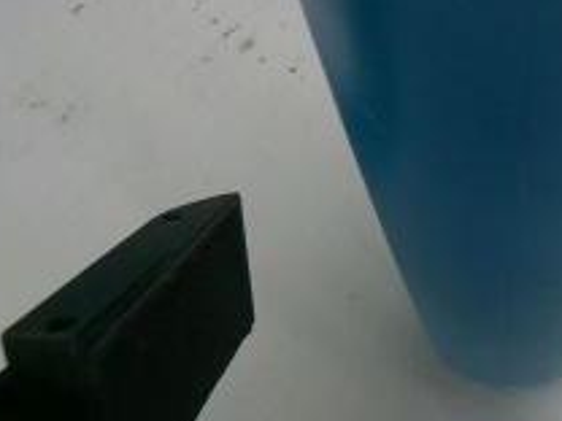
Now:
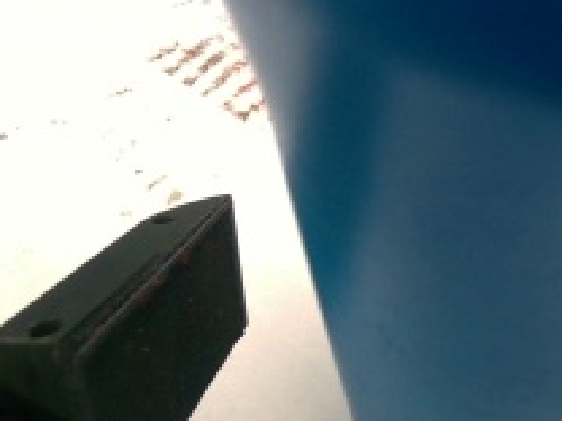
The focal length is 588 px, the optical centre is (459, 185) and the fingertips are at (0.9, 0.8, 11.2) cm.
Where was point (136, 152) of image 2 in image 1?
[211, 2]
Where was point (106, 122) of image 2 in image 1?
out of view
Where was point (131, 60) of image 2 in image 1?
out of view
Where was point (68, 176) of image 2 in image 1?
[155, 25]
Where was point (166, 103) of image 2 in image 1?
out of view
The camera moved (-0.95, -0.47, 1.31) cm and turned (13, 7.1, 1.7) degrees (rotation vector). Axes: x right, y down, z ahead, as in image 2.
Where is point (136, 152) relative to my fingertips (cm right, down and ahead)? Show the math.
In image 1: (211, 2)
Lens distortion: small
Without the rotation = (211, 2) rotated by (-13, -7.1, -1.7) degrees = (129, 143)
Disparity in y = 143 − 152 = -9 px, too small to triangulate
Depth by eye ≈ 21.3 cm
Right of the camera = (x − centre x) × depth ÷ focal length = (136 − 459) × 21.3 ÷ 588 = -11.7 cm
Down from the camera = (y − centre y) × depth ÷ focal length = (152 − 185) × 21.3 ÷ 588 = -1.2 cm
Offset = (right, down, depth) − fingertips = (-11.7, -1.2, 21.3) − (0.9, 0.8, 11.2) = (-12.6, -2.0, 10.1) cm
Between the fingers? no
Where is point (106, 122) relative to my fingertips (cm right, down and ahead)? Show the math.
In image 1: out of view, so can't triangulate
Depth by eye ≈ 22.3 cm
Right of the camera = (x − centre x) × depth ÷ focal length = (106 − 459) × 22.3 ÷ 588 = -13.4 cm
Down from the camera = (y − centre y) × depth ÷ focal length = (122 − 185) × 22.3 ÷ 588 = -2.4 cm
Offset = (right, down, depth) − fingertips = (-13.4, -2.4, 22.3) − (0.9, 0.8, 11.2) = (-14.3, -3.2, 11.1) cm
Between the fingers? no
